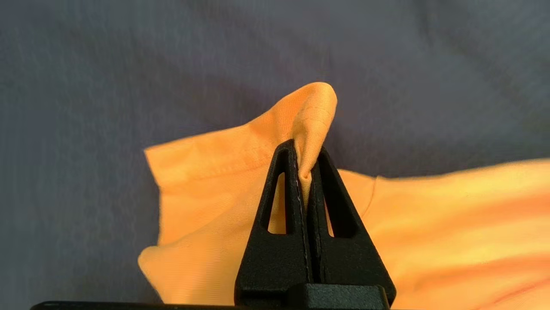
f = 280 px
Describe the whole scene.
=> A black two-fingered gripper reaches in from the bottom of the view and holds a pinched fold of bright orange cloth. The orange cloth lies across the lower part of the scene, extending to the right edge. Beneath it is a dark grey-blue surface with some soft wrinkles.
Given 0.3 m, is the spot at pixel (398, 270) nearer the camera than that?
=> yes
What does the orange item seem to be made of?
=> Woven or knitted fabric
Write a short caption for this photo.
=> A black gripper pinches a fold of orange fabric over a dark cloth surface.
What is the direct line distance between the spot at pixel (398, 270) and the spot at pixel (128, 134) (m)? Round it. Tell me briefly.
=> I'd say 0.16 m.
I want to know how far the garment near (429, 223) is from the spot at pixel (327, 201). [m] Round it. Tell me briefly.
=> Estimated: 0.07 m.
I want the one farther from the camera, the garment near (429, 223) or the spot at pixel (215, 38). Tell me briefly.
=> That's the spot at pixel (215, 38).
